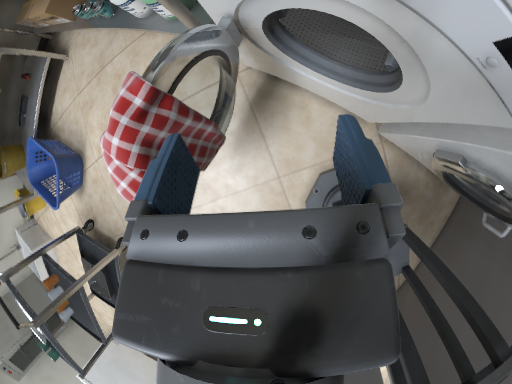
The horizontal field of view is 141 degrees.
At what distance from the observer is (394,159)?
32.44 inches

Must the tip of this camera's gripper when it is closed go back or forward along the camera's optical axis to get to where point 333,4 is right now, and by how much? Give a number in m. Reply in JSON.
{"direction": "forward", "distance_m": 0.067}

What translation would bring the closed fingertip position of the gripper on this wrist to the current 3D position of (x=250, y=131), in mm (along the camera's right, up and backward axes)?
(-27, 236, -762)

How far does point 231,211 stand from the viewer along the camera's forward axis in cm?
101.4

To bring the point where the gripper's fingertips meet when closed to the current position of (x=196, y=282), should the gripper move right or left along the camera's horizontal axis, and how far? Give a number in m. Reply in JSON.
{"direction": "left", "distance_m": 0.021}

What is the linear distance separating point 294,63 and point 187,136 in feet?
1.413

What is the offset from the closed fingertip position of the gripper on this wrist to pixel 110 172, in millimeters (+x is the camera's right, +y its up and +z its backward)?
(-240, 2, -154)

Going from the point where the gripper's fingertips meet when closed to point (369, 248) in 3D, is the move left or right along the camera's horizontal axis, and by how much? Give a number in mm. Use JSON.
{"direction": "right", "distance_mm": 32}

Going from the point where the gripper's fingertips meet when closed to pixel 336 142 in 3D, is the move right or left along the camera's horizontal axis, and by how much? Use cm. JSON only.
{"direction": "right", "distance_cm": 4.7}

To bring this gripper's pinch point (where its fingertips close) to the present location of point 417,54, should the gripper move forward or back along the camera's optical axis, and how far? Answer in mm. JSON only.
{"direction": "forward", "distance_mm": 67}

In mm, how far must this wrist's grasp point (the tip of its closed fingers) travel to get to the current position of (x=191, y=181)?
51

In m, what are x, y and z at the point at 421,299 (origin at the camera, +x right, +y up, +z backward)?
(0.415, -0.270, -0.356)

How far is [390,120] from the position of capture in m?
0.571

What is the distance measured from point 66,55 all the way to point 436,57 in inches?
79.56

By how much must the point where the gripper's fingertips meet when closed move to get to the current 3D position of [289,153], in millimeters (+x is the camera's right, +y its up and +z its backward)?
(144, 139, -766)

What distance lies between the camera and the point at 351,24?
1.687ft

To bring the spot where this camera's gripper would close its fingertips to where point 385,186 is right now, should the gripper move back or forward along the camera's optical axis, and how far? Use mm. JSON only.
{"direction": "back", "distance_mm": 56}

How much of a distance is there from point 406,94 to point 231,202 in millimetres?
842

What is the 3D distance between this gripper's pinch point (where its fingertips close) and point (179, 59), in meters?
0.265

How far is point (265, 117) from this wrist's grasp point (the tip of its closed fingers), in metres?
0.792
